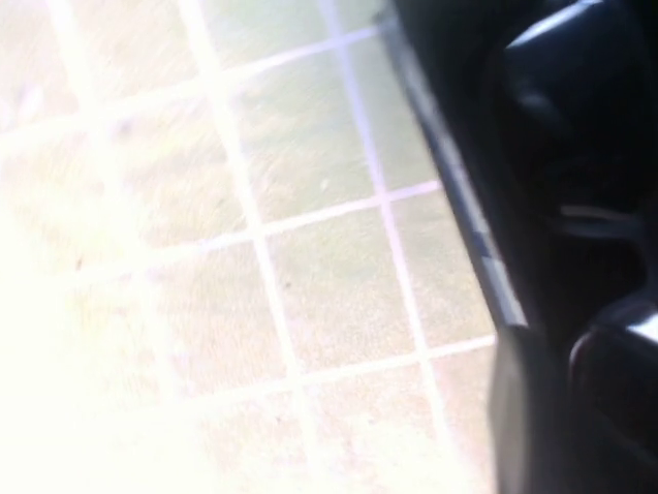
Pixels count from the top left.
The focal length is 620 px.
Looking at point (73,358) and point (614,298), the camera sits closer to point (614,298).
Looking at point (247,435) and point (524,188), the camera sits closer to point (524,188).
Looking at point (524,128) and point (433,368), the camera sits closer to point (524,128).
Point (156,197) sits 19.7 cm from the camera.
